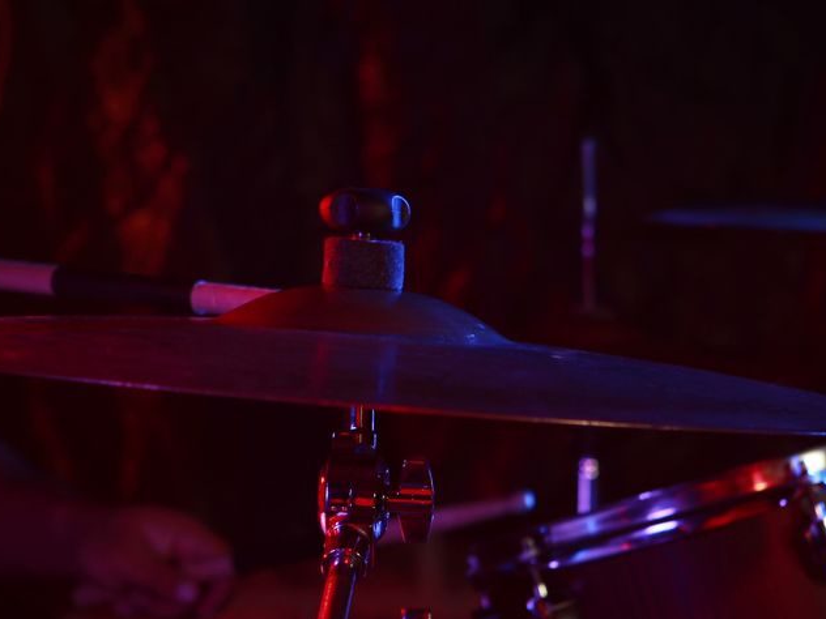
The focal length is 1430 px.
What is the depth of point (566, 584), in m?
0.77
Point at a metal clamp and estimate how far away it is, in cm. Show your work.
Position in the image: (369, 495)
Endpoints: (365, 409), (370, 566)
Size in pixels = √((370 − 365)² + (566 − 409)²) = 157 px
Physical size ≈ 6.1 cm
Distance = focal length × physical size ÷ size in pixels = 1430 × 6.1 ÷ 157 = 55.6 cm
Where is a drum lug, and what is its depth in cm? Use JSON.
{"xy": [549, 603], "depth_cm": 77.2}
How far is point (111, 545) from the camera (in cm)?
91.0
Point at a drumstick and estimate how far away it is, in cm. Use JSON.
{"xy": [101, 286], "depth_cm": 66.7}
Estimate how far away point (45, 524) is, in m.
0.96
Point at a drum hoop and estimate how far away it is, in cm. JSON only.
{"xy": [766, 482], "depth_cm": 72.4}
